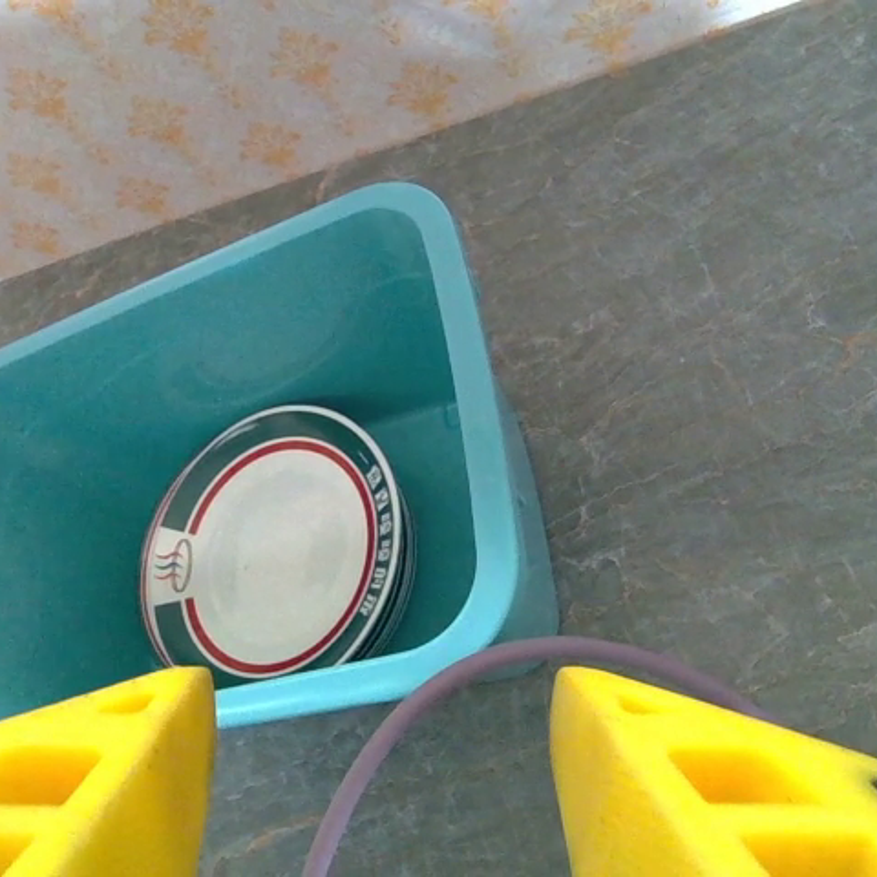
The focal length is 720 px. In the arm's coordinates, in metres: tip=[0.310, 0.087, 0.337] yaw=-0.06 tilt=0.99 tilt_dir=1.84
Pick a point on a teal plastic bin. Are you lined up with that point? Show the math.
Teal plastic bin: pixel (55, 443)
Spot straight below the gripper: (668, 759)
Error right in the image ~ -0.333 m
Error up in the image ~ 0.189 m
Image right, in the arm's axes = (cos(yaw), sin(yaw)) = (cos(-0.06), sin(-0.06)) = (0.998, -0.060)
Image up, in the arm's axes = (-sin(yaw), cos(yaw)) = (0.060, 0.998)
Move = error right * image right + error up * image up = -0.333 * (0.998, -0.060) + 0.189 * (0.060, 0.998) = (-0.321, 0.209) m
Target = tip + move = (0.310, 0.087) + (-0.321, 0.209) = (-0.011, 0.296) m
Length of the move = sqrt((-0.321)**2 + 0.209**2) = 0.383 m
Lined up (within 0.02 m)? 0.383 >= 0.02, so no
